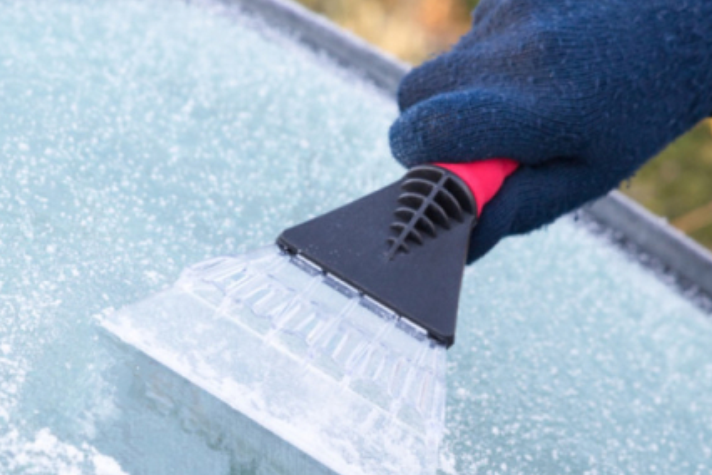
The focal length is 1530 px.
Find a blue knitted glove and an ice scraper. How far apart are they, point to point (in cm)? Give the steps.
Blue knitted glove: at (592, 69), depth ~ 43.9 cm
Ice scraper: at (335, 330), depth ~ 42.4 cm
Gap across the image ~ 10.5 cm
Depth gap = 43.9 - 42.4 = 1.5 cm
Total distance = sqrt(gap across the image**2 + depth gap**2) = sqrt(10.5**2 + 1.5**2) = 10.6 cm
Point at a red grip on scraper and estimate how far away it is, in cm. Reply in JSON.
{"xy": [482, 176], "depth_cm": 44.2}
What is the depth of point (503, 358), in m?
0.485
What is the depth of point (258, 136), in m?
0.539
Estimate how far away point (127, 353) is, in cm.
40.3
